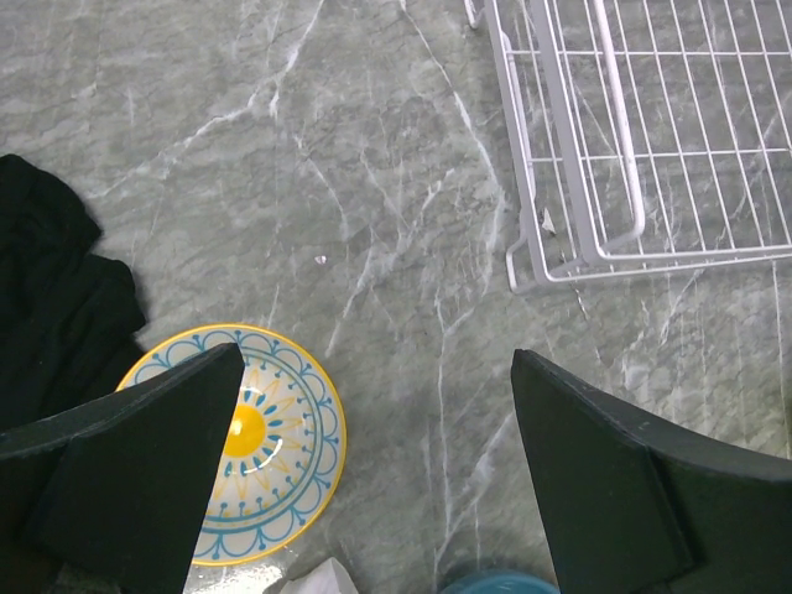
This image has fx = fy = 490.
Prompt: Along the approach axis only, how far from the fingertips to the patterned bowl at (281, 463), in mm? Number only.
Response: 28

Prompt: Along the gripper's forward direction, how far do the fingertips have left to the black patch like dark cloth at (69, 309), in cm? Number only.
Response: 8.3

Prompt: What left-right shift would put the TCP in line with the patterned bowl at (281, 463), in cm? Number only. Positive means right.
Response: -6.3

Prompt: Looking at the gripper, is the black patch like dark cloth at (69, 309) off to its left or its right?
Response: left

